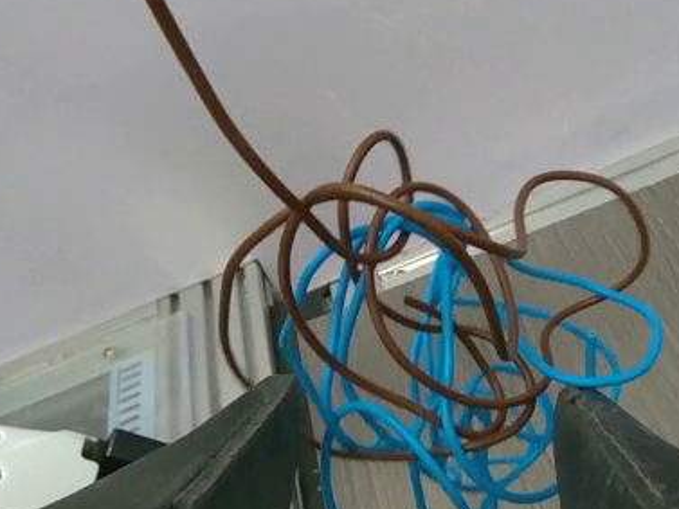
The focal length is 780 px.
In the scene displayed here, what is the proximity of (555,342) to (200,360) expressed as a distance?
0.27 meters

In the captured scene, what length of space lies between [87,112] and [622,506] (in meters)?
0.53

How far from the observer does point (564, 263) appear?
0.53 m

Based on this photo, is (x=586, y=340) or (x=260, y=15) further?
(x=260, y=15)

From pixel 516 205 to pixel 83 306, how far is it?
361mm

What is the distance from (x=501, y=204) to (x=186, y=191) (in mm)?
258

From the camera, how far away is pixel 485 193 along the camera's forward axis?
2.141 feet

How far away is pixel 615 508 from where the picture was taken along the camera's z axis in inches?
3.61

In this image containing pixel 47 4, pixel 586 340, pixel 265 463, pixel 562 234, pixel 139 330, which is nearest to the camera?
pixel 265 463

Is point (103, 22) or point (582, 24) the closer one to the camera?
point (103, 22)

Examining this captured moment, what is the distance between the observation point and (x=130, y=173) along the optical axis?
59.5cm

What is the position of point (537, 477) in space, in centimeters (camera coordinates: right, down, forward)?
(11.2, 12.5, 42.1)

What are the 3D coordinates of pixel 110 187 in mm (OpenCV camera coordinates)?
(-165, -48, 600)

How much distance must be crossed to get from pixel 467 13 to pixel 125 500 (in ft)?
1.71

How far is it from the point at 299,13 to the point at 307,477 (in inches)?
12.03

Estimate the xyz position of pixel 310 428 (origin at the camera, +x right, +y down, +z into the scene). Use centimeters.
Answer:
(-1.7, 11.5, 51.1)

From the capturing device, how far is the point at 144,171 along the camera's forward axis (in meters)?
0.60

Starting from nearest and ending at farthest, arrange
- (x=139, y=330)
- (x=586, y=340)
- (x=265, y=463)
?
(x=265, y=463) < (x=586, y=340) < (x=139, y=330)

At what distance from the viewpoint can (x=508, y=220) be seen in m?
0.61

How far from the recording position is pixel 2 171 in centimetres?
57.9

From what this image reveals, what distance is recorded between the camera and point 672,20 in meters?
0.58

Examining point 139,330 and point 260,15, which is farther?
point 139,330

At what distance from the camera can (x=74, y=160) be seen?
584mm
